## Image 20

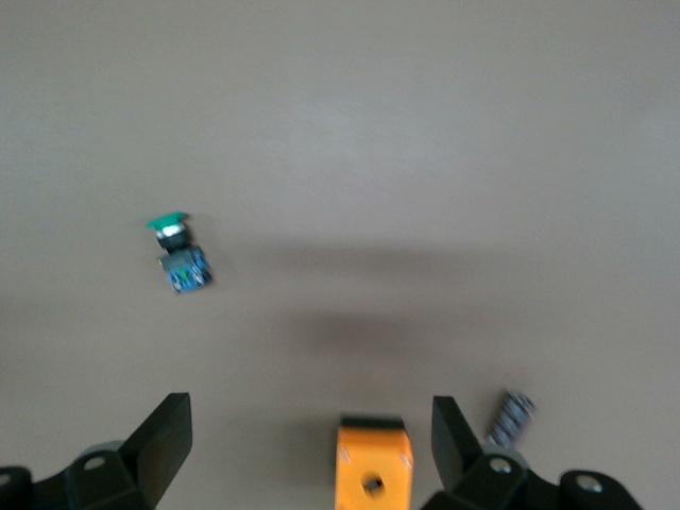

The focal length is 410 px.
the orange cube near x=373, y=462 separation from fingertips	285 mm.
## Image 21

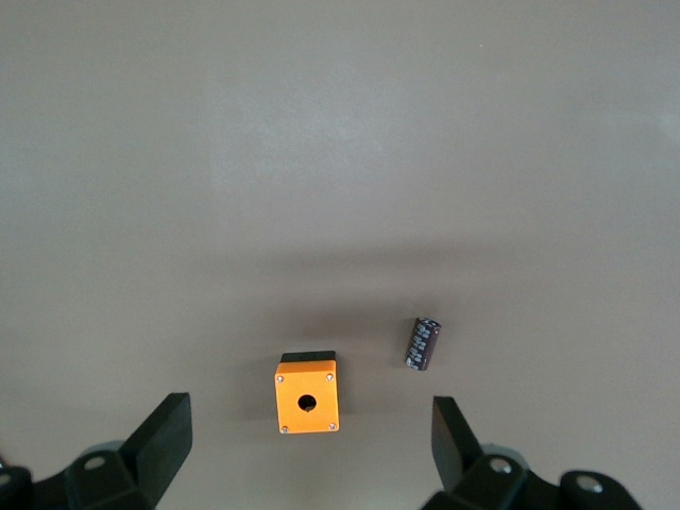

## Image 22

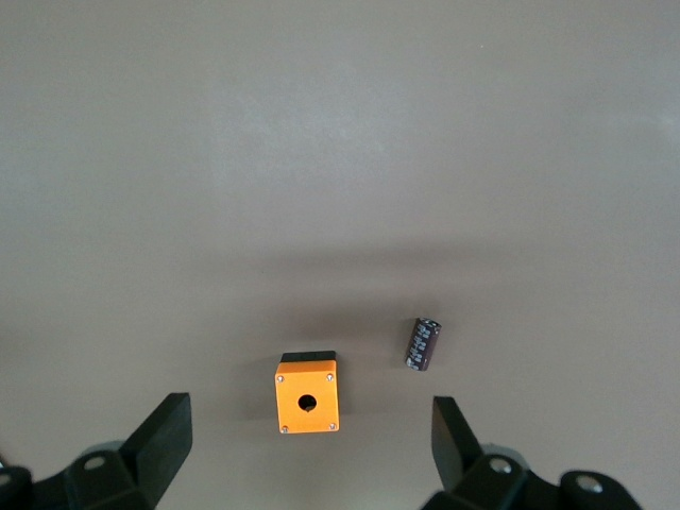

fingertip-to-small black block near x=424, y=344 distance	382 mm.
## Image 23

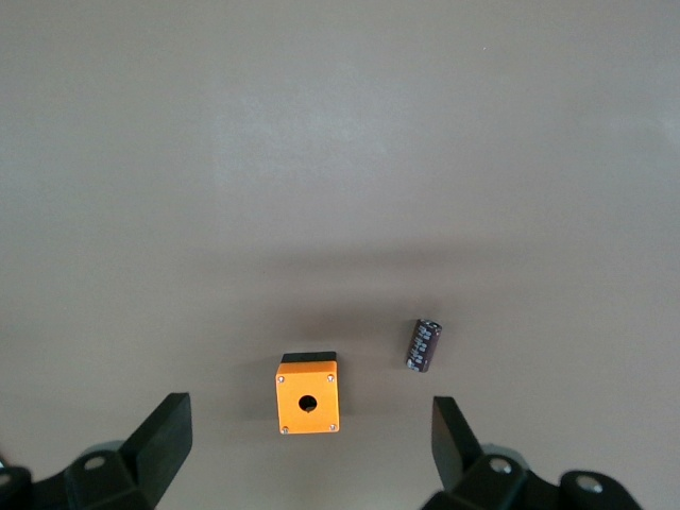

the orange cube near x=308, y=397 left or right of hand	Left.
